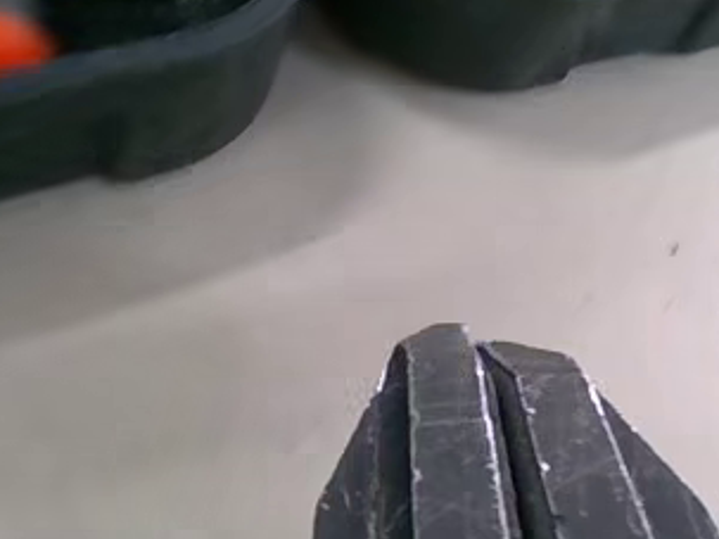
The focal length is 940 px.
**Question:** What depth does the camera see the surface at (x=461, y=51) at?
**Answer:** 155 mm

**Question:** Can you estimate how far the surface at (x=214, y=400) is from the surface at (x=461, y=51)?
**Answer:** 73 mm

**Question:** Let me know the depth of the surface at (x=698, y=416).
**Answer:** 129 mm

**Question:** Find the depth of the surface at (x=214, y=400).
**Answer:** 118 mm

**Question:** Is it more than 300 mm from the camera to the surface at (x=637, y=146)?
**Answer:** No

**Question:** Which is farther out, the surface at (x=217, y=411) or the surface at (x=478, y=440)?
**Answer:** The surface at (x=217, y=411)

**Question:** Distance of the surface at (x=637, y=146) relative to the surface at (x=478, y=440)?
**Answer:** 101 mm

**Question:** What depth would a depth sensor at the camera report for the surface at (x=402, y=376)?
**Answer:** 82 mm

